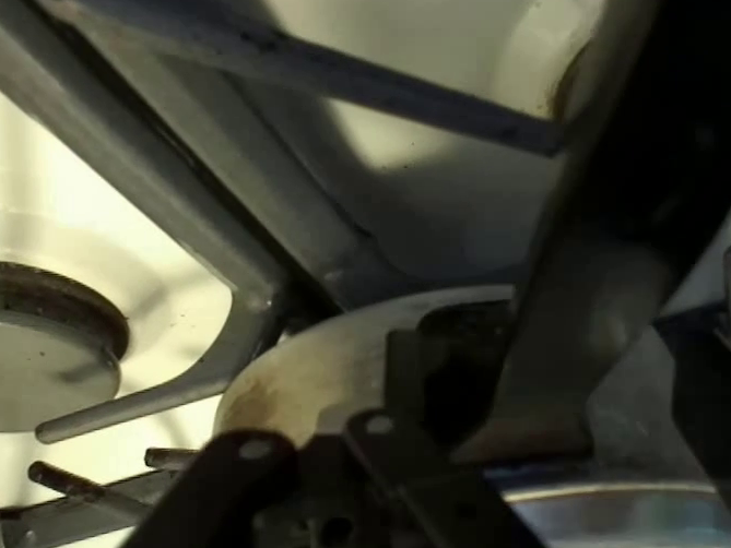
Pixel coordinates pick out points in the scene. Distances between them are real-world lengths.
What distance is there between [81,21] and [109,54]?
25mm

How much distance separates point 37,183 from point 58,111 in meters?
0.06

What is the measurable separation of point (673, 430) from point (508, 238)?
0.10 m

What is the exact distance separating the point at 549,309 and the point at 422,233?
128mm

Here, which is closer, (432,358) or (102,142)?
(432,358)

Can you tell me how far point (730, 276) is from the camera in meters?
0.22

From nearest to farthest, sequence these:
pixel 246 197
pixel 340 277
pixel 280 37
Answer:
pixel 280 37
pixel 246 197
pixel 340 277

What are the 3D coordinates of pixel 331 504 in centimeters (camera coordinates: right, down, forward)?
(-0.5, 3.3, 11.6)

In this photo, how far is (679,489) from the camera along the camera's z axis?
14.9 centimetres

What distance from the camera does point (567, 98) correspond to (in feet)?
0.65

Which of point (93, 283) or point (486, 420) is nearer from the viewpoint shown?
point (486, 420)

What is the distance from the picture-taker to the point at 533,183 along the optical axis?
235 millimetres

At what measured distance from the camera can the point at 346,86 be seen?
0.14m

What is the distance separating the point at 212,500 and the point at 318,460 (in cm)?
2.2

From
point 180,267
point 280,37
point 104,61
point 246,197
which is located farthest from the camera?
point 180,267

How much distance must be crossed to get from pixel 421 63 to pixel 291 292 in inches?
2.92

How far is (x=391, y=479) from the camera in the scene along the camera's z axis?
4.18 inches

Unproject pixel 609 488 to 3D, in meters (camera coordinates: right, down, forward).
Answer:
(0.047, 0.041, 0.150)

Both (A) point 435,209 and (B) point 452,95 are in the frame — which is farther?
(A) point 435,209

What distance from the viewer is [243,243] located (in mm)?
212

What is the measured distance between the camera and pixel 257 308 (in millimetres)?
230

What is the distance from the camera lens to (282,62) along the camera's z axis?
13.8 centimetres

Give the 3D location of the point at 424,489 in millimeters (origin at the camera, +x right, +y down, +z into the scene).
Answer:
(7, 27, 99)
